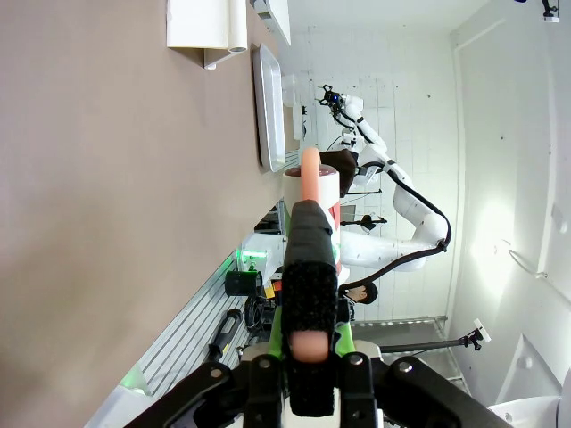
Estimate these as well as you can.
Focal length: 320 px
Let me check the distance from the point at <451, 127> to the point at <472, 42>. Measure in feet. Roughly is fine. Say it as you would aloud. Four feet.
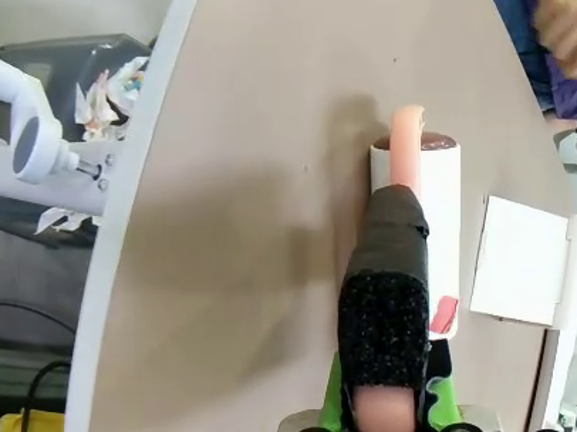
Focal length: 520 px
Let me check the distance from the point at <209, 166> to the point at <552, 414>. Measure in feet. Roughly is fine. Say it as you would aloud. Four feet.
